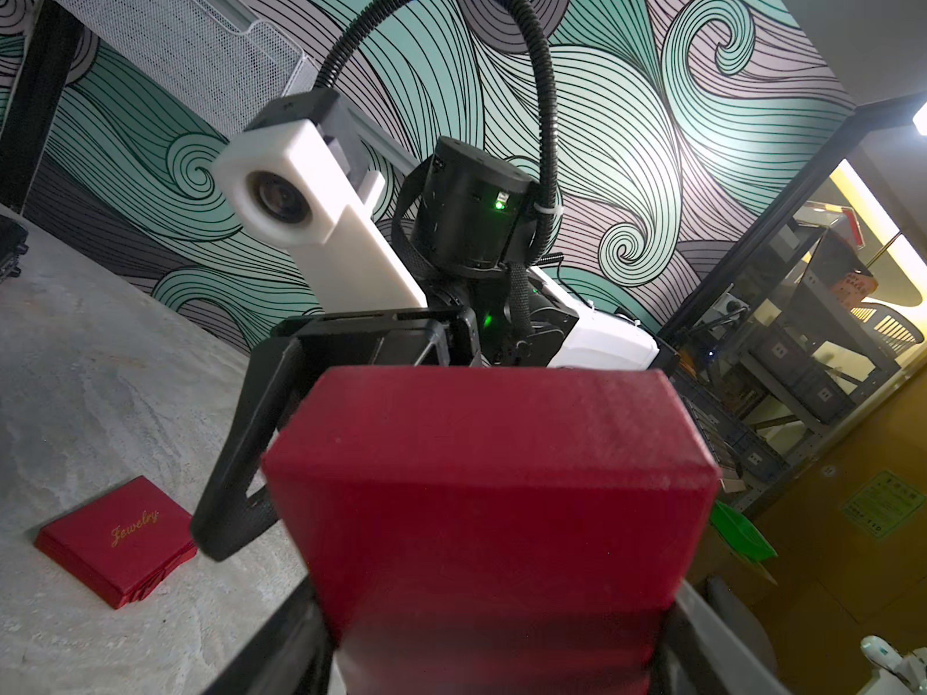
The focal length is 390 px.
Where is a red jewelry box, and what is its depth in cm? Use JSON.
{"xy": [119, 541], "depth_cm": 34.3}
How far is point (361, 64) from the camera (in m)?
0.584
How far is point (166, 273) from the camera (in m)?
0.674
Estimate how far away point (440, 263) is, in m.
0.238
